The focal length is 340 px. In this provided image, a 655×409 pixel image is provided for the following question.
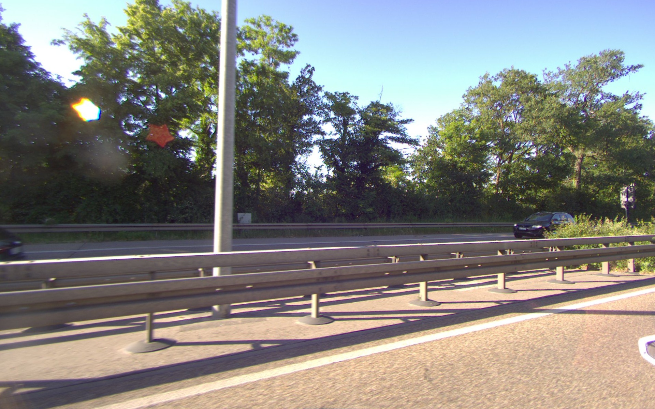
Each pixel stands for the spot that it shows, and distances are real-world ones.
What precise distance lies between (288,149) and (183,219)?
9050 mm

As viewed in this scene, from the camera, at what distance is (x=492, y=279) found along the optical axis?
24.8ft

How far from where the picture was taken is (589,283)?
682 centimetres

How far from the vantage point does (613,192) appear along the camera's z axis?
4260 cm

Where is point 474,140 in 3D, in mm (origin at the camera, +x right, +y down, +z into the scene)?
(12444, -5529, 28935)

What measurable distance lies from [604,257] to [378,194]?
17797 mm

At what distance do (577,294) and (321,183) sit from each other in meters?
18.6

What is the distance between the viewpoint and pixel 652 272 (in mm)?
8055

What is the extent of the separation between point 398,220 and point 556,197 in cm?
2596

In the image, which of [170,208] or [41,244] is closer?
[41,244]

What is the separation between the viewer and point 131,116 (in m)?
17.9

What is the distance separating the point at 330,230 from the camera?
2009cm

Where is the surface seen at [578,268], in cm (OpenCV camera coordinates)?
(673, 160, 910)

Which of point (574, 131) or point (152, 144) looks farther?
point (574, 131)

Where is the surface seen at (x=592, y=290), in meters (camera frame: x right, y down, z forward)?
(4.81, 1.47, 6.15)

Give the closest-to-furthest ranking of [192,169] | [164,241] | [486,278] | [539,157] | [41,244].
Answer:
[41,244] → [486,278] → [164,241] → [192,169] → [539,157]

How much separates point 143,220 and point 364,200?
14.5 metres

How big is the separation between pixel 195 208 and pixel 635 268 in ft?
62.6

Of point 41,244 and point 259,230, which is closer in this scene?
point 41,244

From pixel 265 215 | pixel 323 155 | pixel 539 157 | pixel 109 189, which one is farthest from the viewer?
pixel 539 157

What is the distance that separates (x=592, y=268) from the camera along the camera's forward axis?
9037 mm

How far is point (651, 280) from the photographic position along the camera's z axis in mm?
7124

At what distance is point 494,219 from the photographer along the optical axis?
27427 mm
